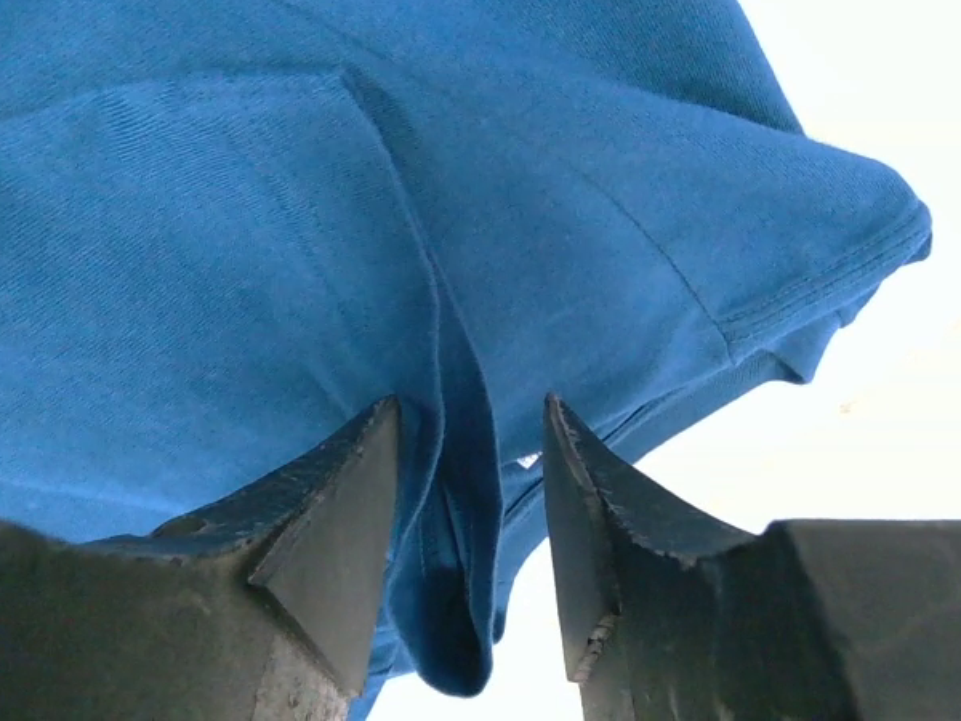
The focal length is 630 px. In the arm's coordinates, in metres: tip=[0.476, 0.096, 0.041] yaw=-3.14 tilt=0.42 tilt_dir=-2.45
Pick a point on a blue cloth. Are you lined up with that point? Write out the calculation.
Blue cloth: pixel (284, 191)
Where the gripper would land: (456, 383)
Offset right in the picture ≈ -0.032 m
Offset up in the picture ≈ 0.054 m
Picture right, in the arm's axes = (cos(yaw), sin(yaw)) = (cos(-3.14), sin(-3.14)) = (-1.000, -0.002)
Picture up, in the arm's axes = (-sin(yaw), cos(yaw)) = (0.002, -1.000)
Move = offset right · picture right + offset up · picture up = -0.032 · (-1.000, -0.002) + 0.054 · (0.002, -1.000) = (0.032, -0.054) m
New position = tip + move = (0.476, 0.096) + (0.032, -0.054) = (0.508, 0.042) m
Length of the move = √(0.032² + (-0.054)²) = 0.063 m
Lined up (within 0.02 m)? 0.063 ≥ 0.02, so no
